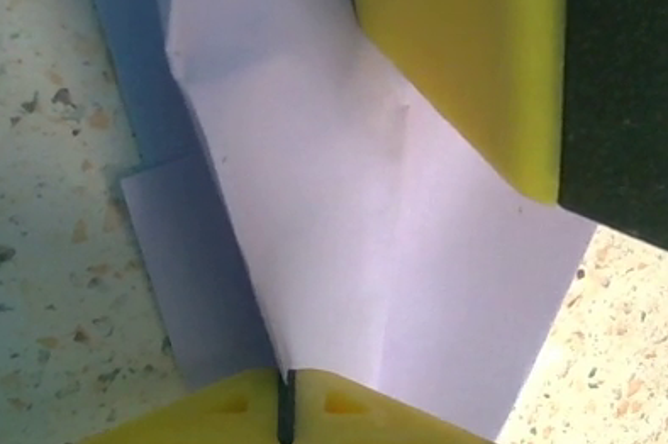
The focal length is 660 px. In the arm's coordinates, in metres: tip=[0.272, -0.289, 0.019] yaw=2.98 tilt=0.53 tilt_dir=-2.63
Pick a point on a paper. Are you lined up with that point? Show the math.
Paper: at (382, 231)
Spot straight below the gripper: (265, 380)
Error right in the picture ≈ 0.020 m
Error up in the picture ≈ 0.021 m
Picture right, in the arm's axes = (cos(yaw), sin(yaw)) = (cos(2.98), sin(2.98)) = (-0.987, 0.161)
Picture up, in the arm's axes = (-sin(yaw), cos(yaw)) = (-0.161, -0.987)
Move = error right × picture right + error up × picture up = 0.020 × (-0.987, 0.161) + 0.021 × (-0.161, -0.987) = (-0.023, -0.018) m
Target = tip + move = (0.272, -0.289) + (-0.023, -0.018) = (0.249, -0.307) m
Length of the move = √((-0.023)² + (-0.018)²) = 0.029 m
Lined up (within 0.02 m)? 0.029 ≥ 0.02, so no
